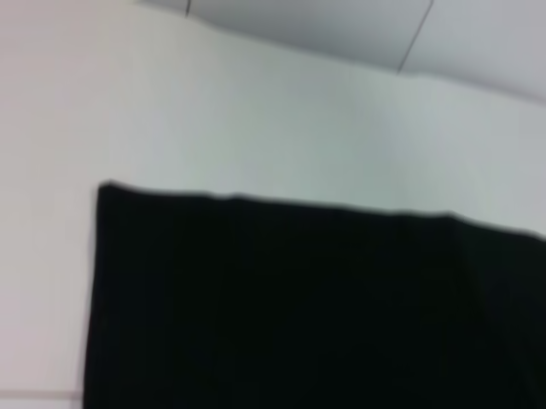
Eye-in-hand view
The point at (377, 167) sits fifty-six centimetres from the camera.
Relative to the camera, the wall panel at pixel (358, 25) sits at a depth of eighty-two centimetres.
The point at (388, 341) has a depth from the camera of thirty-seven centimetres.
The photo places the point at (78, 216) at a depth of thirty-seven centimetres.
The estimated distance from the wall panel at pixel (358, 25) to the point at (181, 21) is twenty-eight centimetres.
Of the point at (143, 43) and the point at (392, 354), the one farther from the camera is the point at (143, 43).
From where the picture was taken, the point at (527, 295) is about forty-six centimetres away.
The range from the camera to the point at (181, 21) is seventy centimetres.
